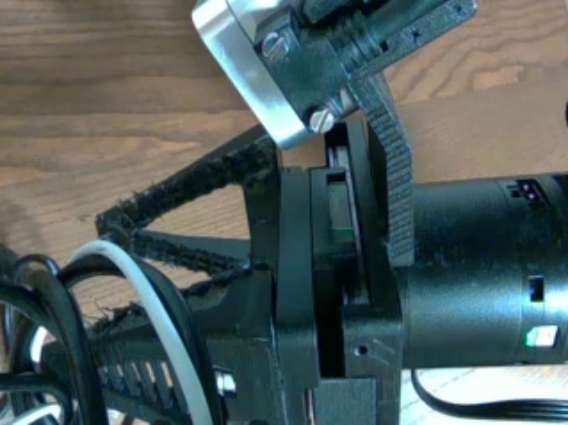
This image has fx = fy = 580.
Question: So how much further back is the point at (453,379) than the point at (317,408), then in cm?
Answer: 41.1 cm

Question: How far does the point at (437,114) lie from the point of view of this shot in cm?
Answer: 59.4 cm

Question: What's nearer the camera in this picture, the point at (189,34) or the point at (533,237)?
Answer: the point at (533,237)

